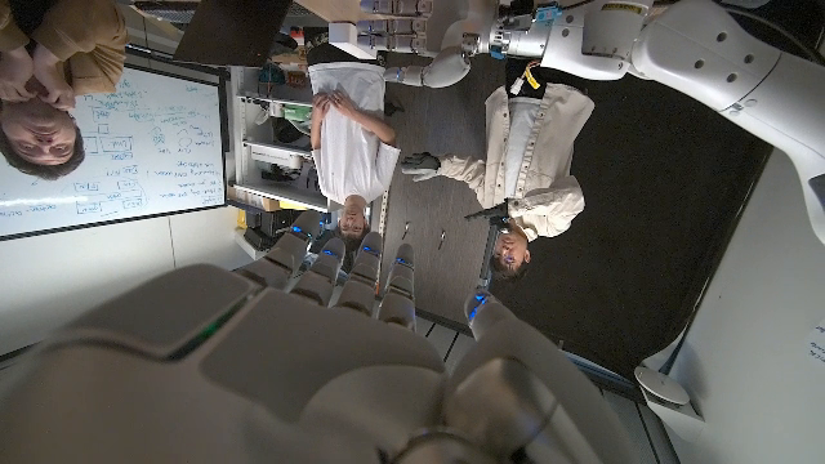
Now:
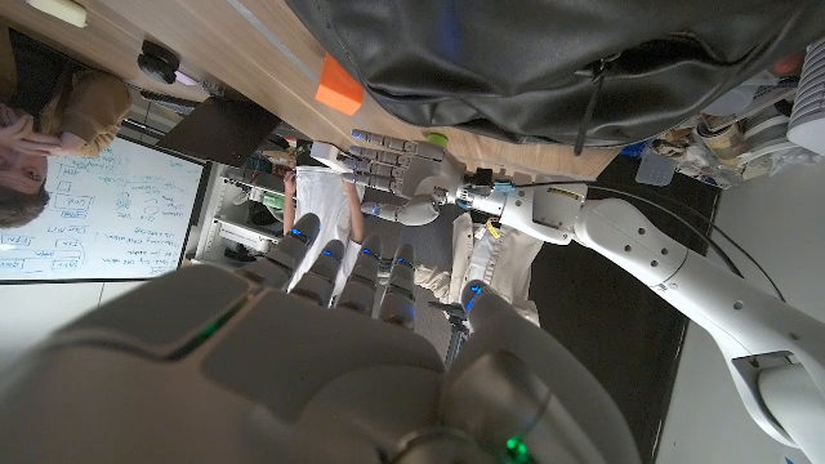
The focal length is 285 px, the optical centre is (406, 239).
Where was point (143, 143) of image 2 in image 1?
[154, 70]
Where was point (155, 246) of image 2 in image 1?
[199, 177]
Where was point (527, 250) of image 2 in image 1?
[574, 121]
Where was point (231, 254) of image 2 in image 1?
[267, 176]
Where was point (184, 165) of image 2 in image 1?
[200, 89]
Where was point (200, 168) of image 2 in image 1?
[215, 89]
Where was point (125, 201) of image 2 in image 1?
[160, 136]
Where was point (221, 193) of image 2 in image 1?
[242, 115]
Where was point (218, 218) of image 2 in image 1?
[246, 141]
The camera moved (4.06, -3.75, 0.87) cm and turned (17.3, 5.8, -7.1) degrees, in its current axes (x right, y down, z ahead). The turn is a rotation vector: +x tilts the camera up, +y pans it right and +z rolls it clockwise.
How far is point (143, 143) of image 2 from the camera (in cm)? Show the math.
In image 1: (154, 70)
Lens distortion: small, but non-square pixels can throw off triangulation
Depth ≈ 160.7 cm
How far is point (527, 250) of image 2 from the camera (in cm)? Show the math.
In image 1: (574, 121)
Lens distortion: small, but non-square pixels can throw off triangulation
Depth ≈ 145.0 cm
